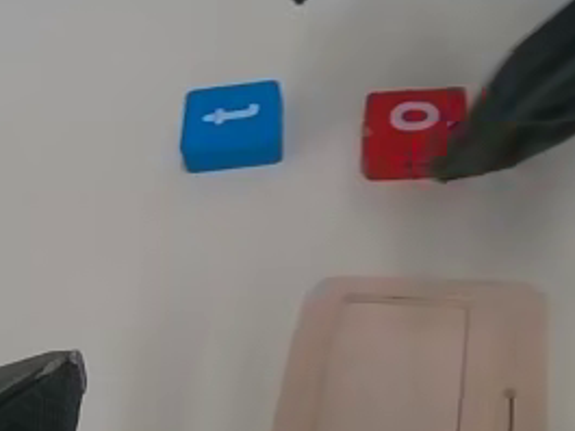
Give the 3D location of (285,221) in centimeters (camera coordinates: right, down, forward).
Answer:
(0.0, 0.2, 22.4)

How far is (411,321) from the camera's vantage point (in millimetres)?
189

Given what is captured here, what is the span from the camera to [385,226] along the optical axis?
216 mm

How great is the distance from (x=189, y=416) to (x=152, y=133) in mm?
105

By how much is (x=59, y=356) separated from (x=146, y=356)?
0.337ft

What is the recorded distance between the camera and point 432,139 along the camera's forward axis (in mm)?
225

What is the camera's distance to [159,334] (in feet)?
0.672

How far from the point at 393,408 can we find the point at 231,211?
0.265ft

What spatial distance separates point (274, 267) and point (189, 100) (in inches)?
2.61

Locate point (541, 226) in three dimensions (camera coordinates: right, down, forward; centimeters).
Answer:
(6.2, 0.3, 20.7)

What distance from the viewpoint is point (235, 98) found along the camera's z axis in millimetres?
250

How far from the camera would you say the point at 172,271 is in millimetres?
219

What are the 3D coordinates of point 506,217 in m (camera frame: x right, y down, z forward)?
(0.054, 0.001, 0.210)

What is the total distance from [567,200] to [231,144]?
0.298 ft

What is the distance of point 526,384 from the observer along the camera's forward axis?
0.170 m

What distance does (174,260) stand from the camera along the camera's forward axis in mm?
222

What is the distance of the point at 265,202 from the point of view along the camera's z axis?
23.1cm
